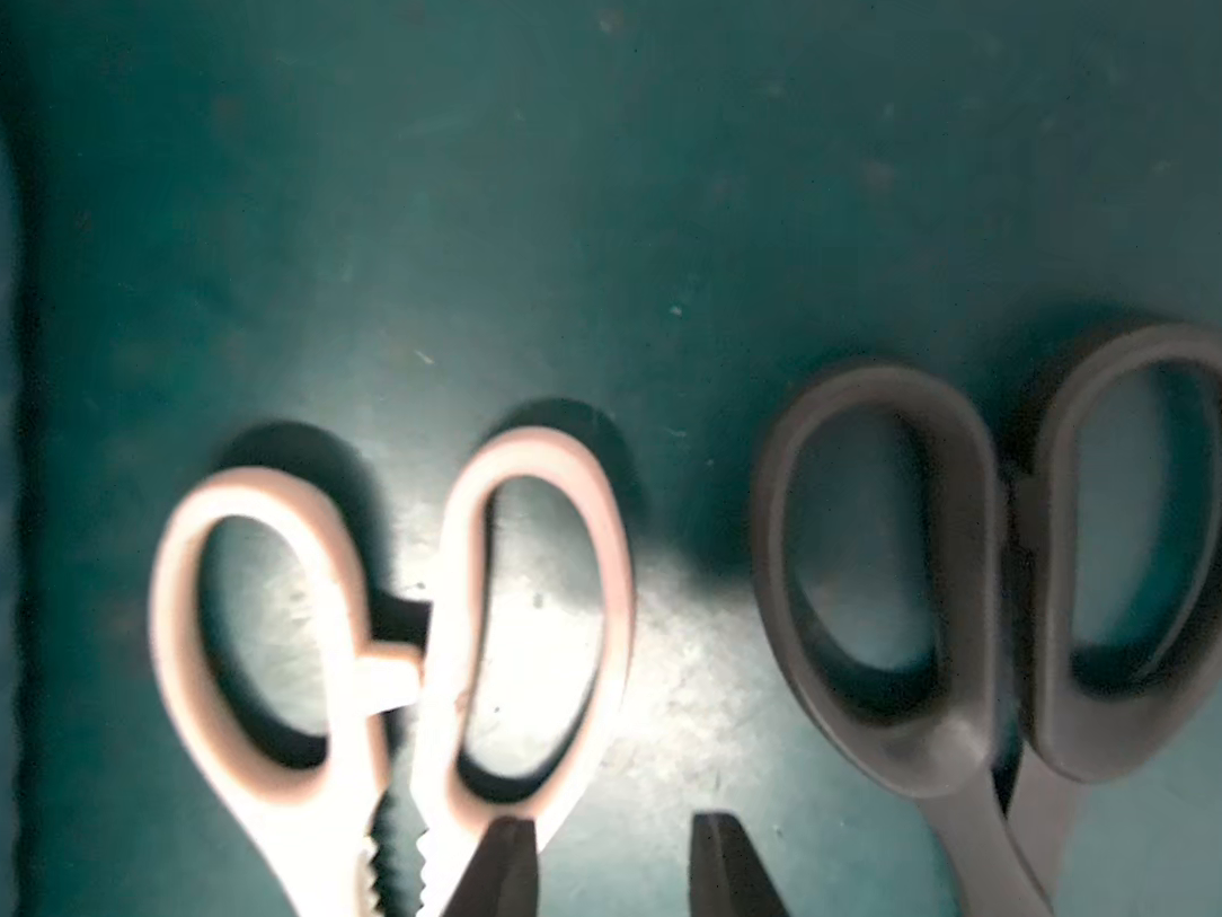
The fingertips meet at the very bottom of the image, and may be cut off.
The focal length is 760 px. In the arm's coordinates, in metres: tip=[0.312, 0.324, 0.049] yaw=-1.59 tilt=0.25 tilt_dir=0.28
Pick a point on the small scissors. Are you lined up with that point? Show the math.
Small scissors: pixel (302, 813)
Where the gripper would land: (591, 732)
Gap right in the picture ≈ -0.049 m
Gap up in the picture ≈ -0.014 m
Picture right, in the arm's axes = (cos(yaw), sin(yaw)) = (cos(-1.59), sin(-1.59)) = (-0.019, -1.000)
Picture up, in the arm's axes = (-sin(yaw), cos(yaw)) = (1.000, -0.019)
Move = gap right × picture right + gap up × picture up = -0.049 × (-0.019, -1.000) + (-0.014) × (1.000, -0.019) = (-0.013, 0.049) m
Target = tip + move = (0.312, 0.324) + (-0.013, 0.049) = (0.299, 0.373) m
Distance to move = √((-0.013)² + 0.049²) = 0.051 m
Lined up (within 0.02 m)? 0.051 ≥ 0.02, so no
